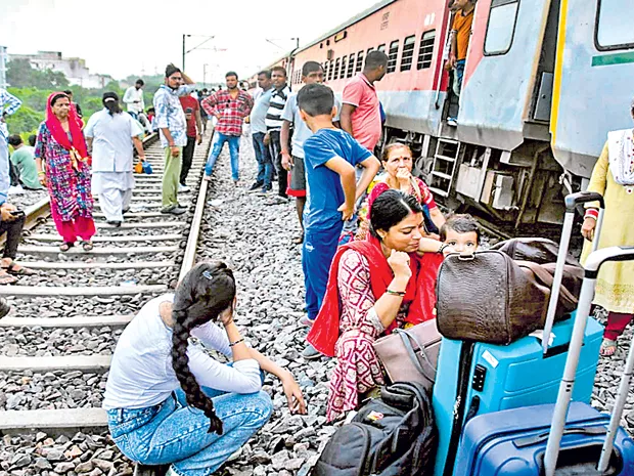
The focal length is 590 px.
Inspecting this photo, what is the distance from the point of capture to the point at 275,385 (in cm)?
343

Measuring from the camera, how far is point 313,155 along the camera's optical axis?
3.72 metres

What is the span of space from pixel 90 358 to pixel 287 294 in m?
1.77

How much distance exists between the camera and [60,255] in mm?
5901

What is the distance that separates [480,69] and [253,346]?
4171 millimetres

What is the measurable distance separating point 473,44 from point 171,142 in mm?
3777

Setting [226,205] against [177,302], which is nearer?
[177,302]

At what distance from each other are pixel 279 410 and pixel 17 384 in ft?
5.12

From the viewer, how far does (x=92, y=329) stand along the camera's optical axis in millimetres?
4195

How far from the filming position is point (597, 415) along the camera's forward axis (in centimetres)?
182

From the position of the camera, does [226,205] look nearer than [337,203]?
No

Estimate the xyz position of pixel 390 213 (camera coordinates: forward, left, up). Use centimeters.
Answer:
(257, -32, 11)

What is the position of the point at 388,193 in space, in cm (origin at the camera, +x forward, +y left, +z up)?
(266, -32, 20)

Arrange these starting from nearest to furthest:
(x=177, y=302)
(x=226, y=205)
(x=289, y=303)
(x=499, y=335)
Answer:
(x=499, y=335) → (x=177, y=302) → (x=289, y=303) → (x=226, y=205)

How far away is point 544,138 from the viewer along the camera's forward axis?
18.1 feet

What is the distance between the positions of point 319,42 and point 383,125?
6.83m

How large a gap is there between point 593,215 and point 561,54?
178 centimetres

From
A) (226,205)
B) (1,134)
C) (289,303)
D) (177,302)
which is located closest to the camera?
(177,302)

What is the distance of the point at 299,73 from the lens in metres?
17.7

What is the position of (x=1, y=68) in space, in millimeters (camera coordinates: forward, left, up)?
(26822, 14429, 7764)

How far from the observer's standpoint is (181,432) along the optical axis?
8.07ft

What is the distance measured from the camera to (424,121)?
7.87 meters

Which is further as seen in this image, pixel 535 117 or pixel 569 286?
pixel 535 117
